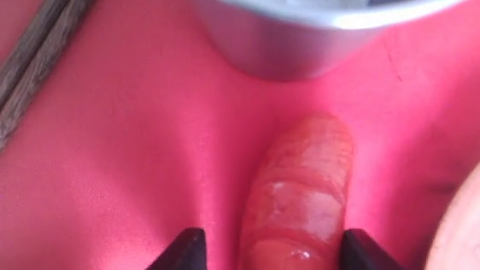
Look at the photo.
In the tool frame, the sausage @ 295,210 is offset from the fingertips by 7 millimeters right, 17 millimeters up and 5 millimeters back.
In the tool frame, the red cloth @ 137,146 is offset from the fingertips by 41 millimeters left, 24 millimeters up and 23 millimeters forward.
